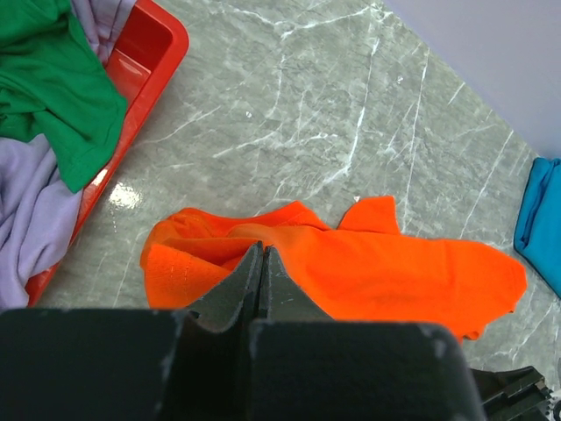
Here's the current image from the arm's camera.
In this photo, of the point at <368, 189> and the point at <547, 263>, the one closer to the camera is the point at <368, 189>.
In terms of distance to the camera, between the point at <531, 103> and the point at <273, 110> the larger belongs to the point at <531, 103>.
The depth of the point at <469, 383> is 3.1 cm.
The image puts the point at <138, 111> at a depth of 26.3 cm.
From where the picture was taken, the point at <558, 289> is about 64.4 cm away.
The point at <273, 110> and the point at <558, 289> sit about 64.6 cm from each other.
